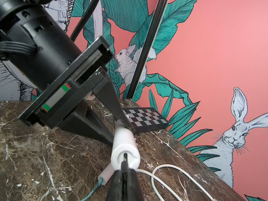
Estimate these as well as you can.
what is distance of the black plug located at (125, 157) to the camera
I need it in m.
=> Its depth is about 0.116 m.
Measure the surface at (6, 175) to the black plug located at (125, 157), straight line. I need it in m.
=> 0.310 m
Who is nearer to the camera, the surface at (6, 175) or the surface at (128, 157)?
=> the surface at (128, 157)
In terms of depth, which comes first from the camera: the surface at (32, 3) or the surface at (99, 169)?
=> That would be the surface at (32, 3).
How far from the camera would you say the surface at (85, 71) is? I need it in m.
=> I'd estimate 0.122 m.
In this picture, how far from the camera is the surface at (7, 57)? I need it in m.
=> 0.110 m or so.
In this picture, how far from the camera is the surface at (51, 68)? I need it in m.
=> That's 0.115 m.
